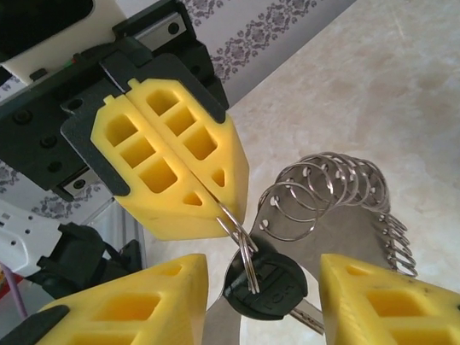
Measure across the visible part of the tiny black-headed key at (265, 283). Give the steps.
Physical size ≈ 2.7 cm
Opposite edges: (243, 315), (285, 255)
Size in pixels = √((285 − 243)² + (315 − 255)²) = 73 px
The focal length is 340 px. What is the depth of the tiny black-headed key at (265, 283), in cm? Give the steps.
Depth = focal length × physical size ÷ size in pixels = 340 × 2.7 ÷ 73 = 12.6 cm
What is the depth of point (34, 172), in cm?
14.2
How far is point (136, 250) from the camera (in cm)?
57.4
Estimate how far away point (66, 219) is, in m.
0.77
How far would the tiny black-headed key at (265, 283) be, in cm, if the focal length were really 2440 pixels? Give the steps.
Depth = focal length × physical size ÷ size in pixels = 2440 × 2.7 ÷ 73 = 90.2 cm
